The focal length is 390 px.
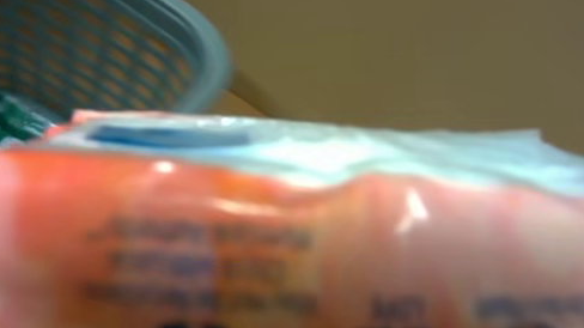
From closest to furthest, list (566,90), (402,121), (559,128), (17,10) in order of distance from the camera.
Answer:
(17,10) → (566,90) → (559,128) → (402,121)

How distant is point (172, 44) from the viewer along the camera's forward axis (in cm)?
37.4

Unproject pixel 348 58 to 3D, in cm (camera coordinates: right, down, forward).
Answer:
(8.5, -15.7, 57.6)

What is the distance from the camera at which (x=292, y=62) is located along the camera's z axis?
2.042 ft

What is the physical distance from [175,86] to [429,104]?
14.66 inches

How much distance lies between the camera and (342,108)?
649 mm

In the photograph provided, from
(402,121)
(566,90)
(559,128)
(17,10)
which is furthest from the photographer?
(402,121)

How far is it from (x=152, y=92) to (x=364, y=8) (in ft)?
0.957

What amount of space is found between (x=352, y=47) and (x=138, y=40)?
0.298 m

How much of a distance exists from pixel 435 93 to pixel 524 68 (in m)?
0.121

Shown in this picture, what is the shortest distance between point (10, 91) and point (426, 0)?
52.6cm

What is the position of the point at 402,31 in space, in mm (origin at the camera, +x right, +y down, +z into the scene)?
(150, -178, 516)

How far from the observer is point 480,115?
55.8 centimetres

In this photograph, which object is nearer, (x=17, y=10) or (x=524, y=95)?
(x=17, y=10)

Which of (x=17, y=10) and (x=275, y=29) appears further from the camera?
(x=275, y=29)

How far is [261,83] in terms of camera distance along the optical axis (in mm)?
675

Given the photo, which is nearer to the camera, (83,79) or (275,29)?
(83,79)

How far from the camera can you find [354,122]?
2.166 feet

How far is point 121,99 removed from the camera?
44.7 cm

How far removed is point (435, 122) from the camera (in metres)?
0.598

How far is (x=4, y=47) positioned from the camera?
451 mm

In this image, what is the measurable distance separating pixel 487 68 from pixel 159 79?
412mm

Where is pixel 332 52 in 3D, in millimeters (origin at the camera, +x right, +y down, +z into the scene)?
(61, -167, 580)
